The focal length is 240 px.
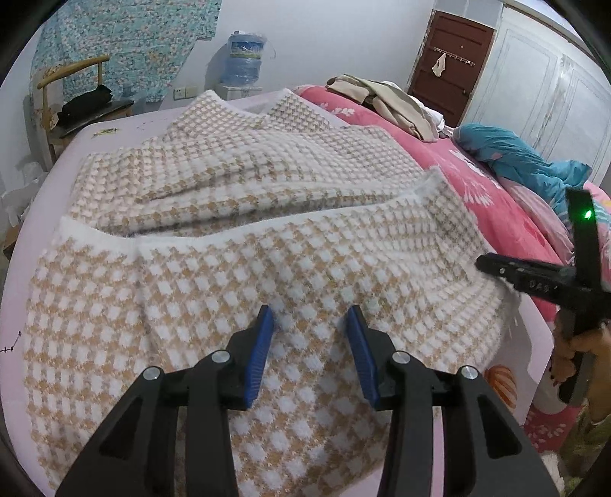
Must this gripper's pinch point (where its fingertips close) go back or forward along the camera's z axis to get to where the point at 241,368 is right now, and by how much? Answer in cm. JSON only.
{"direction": "back", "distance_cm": 5.7}

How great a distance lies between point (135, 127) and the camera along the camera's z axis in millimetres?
300

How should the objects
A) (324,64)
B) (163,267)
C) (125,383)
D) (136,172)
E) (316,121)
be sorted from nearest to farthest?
1. (125,383)
2. (163,267)
3. (136,172)
4. (316,121)
5. (324,64)

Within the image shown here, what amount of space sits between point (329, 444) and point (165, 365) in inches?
3.34

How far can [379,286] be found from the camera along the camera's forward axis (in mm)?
123

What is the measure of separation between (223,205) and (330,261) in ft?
0.265

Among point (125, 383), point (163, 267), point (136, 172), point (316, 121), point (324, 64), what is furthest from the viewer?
point (324, 64)

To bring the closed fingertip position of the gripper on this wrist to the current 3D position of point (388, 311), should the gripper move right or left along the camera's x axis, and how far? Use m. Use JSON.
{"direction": "right", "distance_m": 0.046}

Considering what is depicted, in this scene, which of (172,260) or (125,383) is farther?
(172,260)

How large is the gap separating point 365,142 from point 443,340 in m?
0.268

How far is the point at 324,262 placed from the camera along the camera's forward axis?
12.4 cm

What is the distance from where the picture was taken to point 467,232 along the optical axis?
0.200m

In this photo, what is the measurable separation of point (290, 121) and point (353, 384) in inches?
13.80

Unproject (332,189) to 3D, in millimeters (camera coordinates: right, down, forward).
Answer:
(22, -53, 177)

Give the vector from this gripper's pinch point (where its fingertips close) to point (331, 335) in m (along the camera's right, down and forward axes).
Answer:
(0.013, 0.004, -0.020)

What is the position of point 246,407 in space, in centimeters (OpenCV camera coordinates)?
(-1.9, 4.8, 6.2)

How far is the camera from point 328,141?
11.14 inches

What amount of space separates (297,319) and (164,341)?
68 millimetres

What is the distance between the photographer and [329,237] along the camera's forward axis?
138mm

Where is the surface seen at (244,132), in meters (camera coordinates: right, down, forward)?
(-0.069, -0.142, 0.235)

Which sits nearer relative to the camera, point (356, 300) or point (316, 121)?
point (356, 300)

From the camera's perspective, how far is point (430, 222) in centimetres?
19.5

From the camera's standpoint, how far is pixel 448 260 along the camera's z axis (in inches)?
7.29

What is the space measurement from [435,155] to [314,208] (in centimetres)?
37.5

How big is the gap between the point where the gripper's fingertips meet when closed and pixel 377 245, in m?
0.067

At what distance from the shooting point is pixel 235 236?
0.139 meters

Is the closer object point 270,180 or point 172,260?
point 172,260
